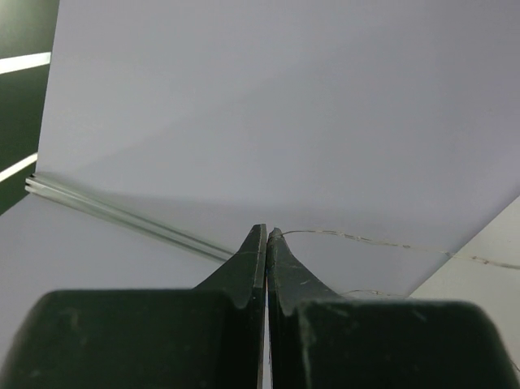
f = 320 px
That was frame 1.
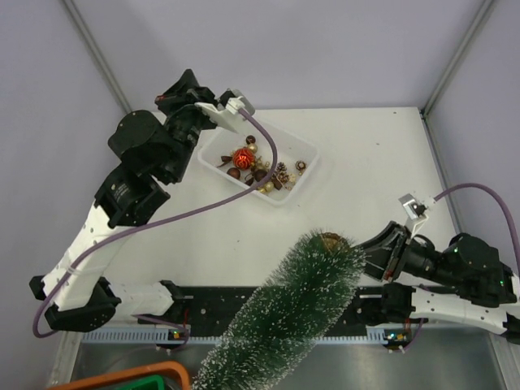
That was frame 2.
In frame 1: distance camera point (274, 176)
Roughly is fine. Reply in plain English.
Point (274, 176) sits 67 centimeters from the camera.

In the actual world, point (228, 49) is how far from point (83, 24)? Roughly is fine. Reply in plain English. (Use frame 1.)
In the real scene, point (228, 49) and point (83, 24) are separated by 25 centimeters, point to point.

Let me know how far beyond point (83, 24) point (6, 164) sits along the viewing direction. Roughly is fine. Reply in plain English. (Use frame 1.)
The depth offset of point (6, 164) relative to point (83, 24) is 178 centimeters.

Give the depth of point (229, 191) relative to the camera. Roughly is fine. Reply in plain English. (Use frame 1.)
From where the picture was taken, point (229, 191) is about 69 centimeters away.

